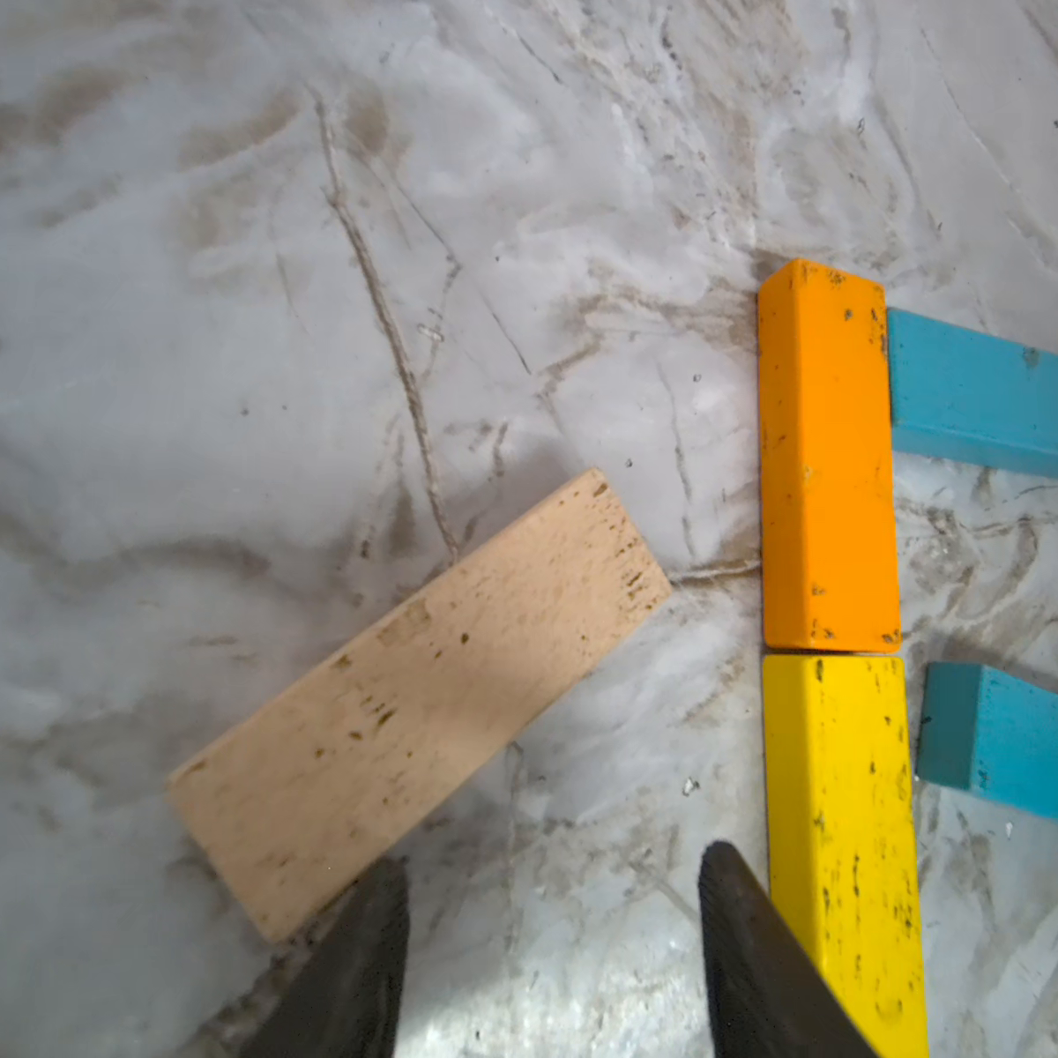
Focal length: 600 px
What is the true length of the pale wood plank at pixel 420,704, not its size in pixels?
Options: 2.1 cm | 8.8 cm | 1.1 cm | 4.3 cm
8.8 cm
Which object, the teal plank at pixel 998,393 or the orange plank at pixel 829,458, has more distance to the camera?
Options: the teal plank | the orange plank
the teal plank
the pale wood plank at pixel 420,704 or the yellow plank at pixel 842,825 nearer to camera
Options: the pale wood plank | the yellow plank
the pale wood plank
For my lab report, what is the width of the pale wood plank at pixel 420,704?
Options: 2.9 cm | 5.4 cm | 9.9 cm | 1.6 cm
2.9 cm
